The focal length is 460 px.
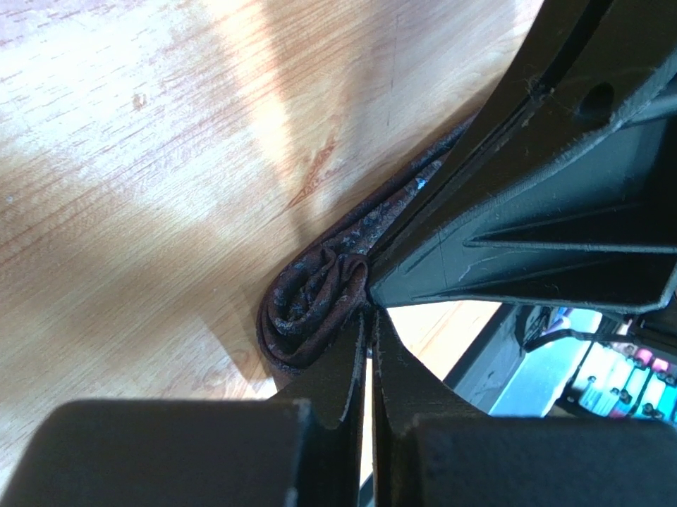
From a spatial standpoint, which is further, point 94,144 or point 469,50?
point 469,50

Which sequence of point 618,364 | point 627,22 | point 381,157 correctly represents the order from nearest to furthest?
point 627,22, point 381,157, point 618,364

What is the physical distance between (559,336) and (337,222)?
287mm

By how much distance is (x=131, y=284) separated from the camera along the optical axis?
4.07 inches

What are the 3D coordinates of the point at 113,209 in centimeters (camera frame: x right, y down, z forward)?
(-4.5, -0.9, 9.4)

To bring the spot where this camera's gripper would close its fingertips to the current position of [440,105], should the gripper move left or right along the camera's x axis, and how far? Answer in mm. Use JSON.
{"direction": "right", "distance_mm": 28}

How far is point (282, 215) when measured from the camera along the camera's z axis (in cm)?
12.9

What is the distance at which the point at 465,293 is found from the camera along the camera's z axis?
131 mm

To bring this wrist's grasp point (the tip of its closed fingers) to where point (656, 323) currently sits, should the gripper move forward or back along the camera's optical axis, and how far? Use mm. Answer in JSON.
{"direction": "forward", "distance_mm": 200}

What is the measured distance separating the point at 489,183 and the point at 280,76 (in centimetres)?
5.5

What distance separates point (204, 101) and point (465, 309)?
0.216 metres

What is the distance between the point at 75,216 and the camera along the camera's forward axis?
8.9cm

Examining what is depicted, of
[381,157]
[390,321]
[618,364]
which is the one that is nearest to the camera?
[390,321]

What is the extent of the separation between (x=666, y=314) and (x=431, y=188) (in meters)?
0.318

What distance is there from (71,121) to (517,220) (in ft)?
0.315

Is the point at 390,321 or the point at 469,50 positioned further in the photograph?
the point at 469,50

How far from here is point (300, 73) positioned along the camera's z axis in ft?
0.372

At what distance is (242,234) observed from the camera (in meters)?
0.121

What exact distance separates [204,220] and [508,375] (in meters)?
0.369

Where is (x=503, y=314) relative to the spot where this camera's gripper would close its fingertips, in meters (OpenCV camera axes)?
(0.119, 0.027, 0.198)

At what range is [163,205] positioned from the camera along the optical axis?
10.1 centimetres

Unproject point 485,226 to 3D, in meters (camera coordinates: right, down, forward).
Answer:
(0.037, -0.007, 0.112)

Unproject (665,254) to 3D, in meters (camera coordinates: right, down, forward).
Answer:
(0.080, 0.000, 0.105)

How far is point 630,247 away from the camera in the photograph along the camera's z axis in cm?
10.4

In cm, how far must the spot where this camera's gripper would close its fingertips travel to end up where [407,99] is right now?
7.2

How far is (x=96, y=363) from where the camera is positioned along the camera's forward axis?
4.14 inches
